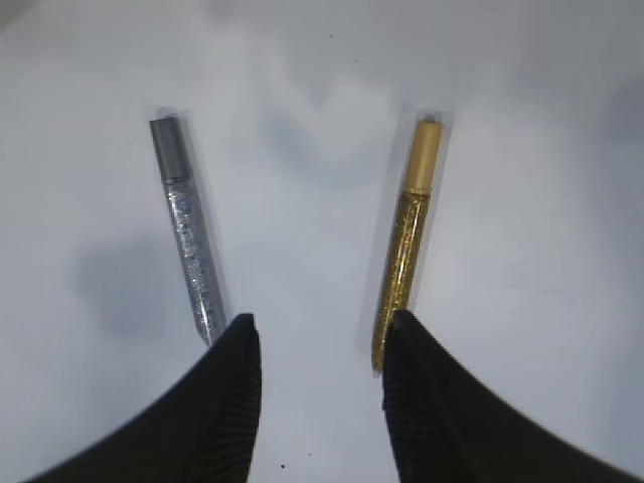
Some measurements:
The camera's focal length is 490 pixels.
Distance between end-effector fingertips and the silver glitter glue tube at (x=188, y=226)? About 16 cm
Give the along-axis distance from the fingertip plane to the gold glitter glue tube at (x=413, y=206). About 11 cm
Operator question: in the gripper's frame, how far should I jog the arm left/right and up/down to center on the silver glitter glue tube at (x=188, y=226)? 7 cm left, 4 cm down
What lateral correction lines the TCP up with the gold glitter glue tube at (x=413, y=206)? 5 cm right
